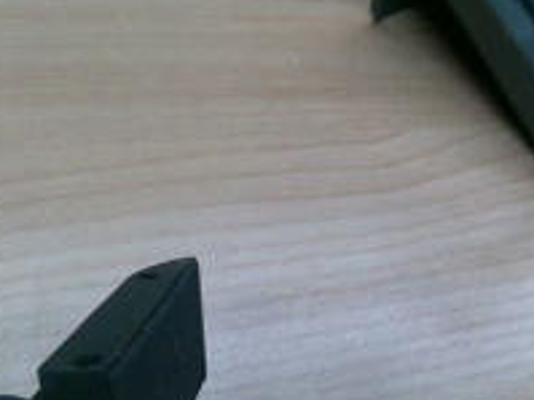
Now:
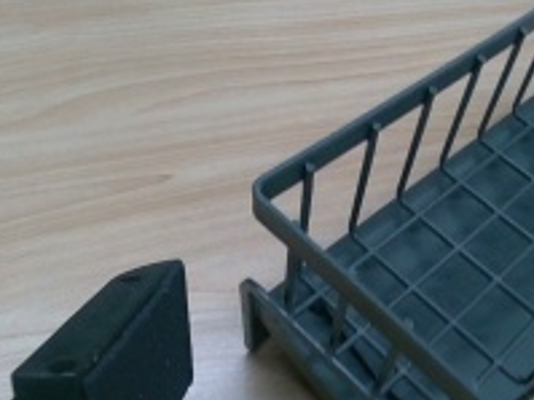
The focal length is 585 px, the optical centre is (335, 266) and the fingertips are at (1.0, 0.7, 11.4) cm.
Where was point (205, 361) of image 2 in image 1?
[315, 22]
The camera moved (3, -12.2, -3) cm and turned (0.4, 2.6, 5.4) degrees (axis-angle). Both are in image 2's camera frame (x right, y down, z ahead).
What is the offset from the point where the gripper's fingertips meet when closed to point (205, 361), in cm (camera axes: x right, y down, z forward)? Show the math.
In image 1: (315, 22)
Lens distortion: small
Corrected for the turn = (315, 22) rotated by (-0.4, -2.6, -5.4) degrees = (266, 30)
Shift in y = 30 − 361 = -331 px
Pixels from centre = 30 − 266 = -236 px
Depth = (focal length × move down − pixels from centre × move ahead) ÷ shift = (585 × (-12.2) − (-236) × (-3)) ÷ (-331) = (-7137 − 708) ÷ (-331) = -7845 ÷ (-331) = 23.7 cm
Right of the camera = (x − centre x) × depth ÷ focal length = (205 − 335) × 23.7 ÷ 585 = -5.3 cm
Down from the camera = (y − centre y) × depth ÷ focal length = (361 − 266) × 23.7 ÷ 585 = 3.8 cm
From the fingertips = (right, down, depth) − fingertips = (-5.3, 3.8, 23.7) − (1.0, 0.7, 11.4) = (-6.3, 3.1, 12.3) cm
Between the fingers? no
